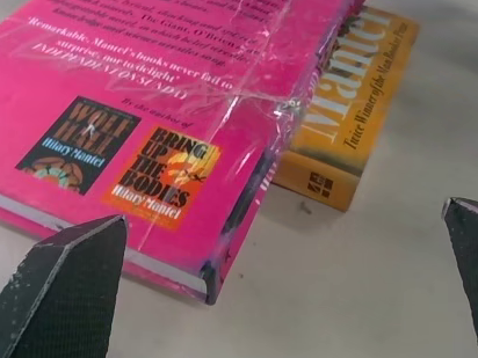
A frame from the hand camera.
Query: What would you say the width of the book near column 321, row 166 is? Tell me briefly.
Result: Close to 1.3 inches.
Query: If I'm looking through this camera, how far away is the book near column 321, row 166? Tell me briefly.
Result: Roughly 7.4 inches from the viewpoint.
